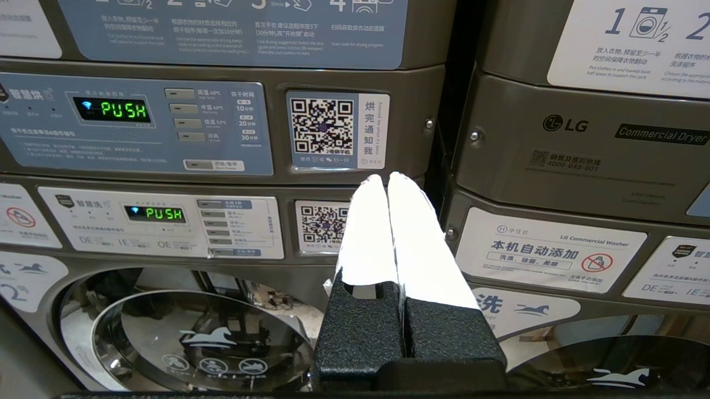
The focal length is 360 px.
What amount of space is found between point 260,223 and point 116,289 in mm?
306

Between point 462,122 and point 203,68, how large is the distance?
26.4cm

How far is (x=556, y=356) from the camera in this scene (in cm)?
59.1

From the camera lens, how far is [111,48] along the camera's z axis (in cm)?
32.3

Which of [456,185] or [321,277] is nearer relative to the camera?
[456,185]

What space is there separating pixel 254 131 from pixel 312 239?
16.8 cm

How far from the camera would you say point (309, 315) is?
592mm

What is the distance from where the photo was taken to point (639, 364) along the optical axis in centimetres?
60.4

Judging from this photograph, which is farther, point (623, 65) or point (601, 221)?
point (601, 221)

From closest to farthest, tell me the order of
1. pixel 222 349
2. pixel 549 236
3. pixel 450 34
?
pixel 450 34, pixel 549 236, pixel 222 349

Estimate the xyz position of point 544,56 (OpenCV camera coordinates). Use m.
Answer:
(0.158, -0.122, 0.308)

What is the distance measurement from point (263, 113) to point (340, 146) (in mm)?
86

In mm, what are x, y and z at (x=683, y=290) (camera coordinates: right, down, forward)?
(404, 112, 449)

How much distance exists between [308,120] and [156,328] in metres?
0.518

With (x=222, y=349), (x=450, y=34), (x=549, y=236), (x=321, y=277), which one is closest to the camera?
(x=450, y=34)

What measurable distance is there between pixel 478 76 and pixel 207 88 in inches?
10.26

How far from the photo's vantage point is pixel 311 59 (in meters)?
0.330

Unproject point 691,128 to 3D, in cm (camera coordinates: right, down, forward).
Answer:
(29.7, -6.5, 32.3)

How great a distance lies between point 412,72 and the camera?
34.4 centimetres

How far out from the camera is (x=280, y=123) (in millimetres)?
371

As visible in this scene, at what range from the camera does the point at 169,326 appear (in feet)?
2.107

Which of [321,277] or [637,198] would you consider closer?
[637,198]

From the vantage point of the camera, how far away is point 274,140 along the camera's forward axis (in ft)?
1.258
